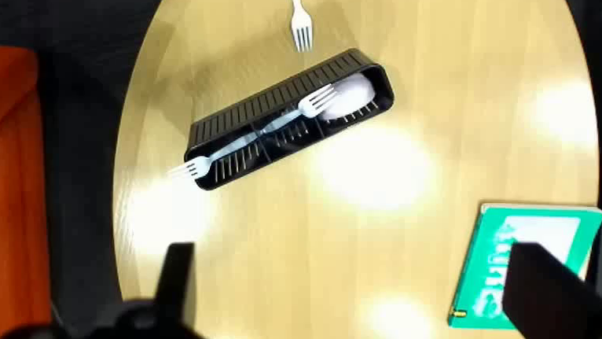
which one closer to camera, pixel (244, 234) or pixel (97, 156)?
pixel (244, 234)
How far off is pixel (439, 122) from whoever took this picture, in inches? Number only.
33.3
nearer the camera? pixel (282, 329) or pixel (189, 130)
pixel (189, 130)
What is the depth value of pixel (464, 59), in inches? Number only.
32.0
